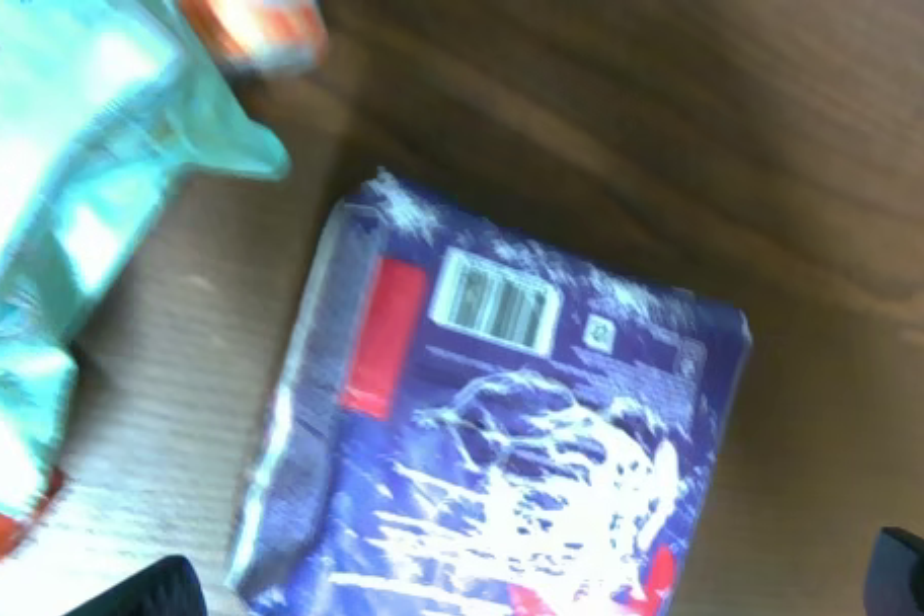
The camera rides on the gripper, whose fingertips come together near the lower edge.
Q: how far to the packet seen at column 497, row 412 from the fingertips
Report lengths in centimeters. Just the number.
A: 7.6
